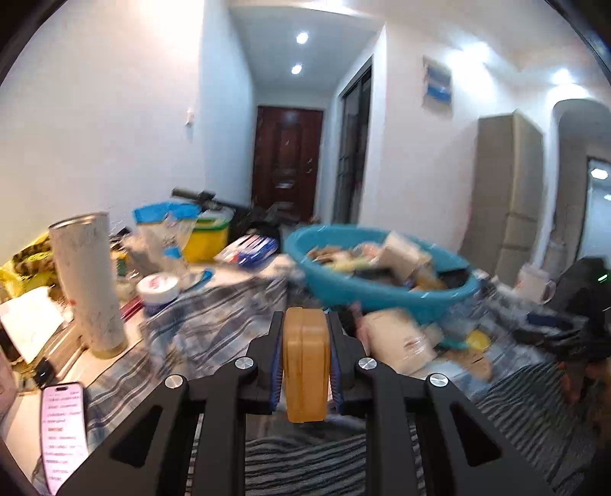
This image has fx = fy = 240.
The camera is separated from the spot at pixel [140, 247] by 0.35 metres.
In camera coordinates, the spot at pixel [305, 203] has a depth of 4.19 metres.
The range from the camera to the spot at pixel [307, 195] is 4.15 metres.
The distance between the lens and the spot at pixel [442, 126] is 1.42 metres.
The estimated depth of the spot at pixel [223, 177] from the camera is 2.10 metres.
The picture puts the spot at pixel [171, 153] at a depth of 0.98 metres.
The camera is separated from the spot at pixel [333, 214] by 3.23 metres.
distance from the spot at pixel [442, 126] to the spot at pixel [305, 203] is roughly 2.98 metres
